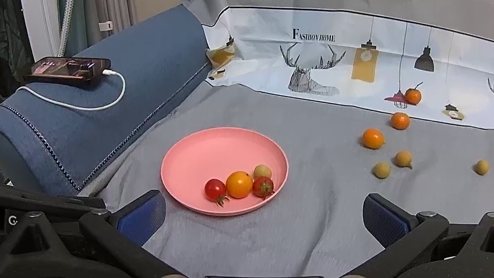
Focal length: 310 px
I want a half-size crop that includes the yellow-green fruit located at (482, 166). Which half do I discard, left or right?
left
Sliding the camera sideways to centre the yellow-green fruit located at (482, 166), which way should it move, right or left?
right
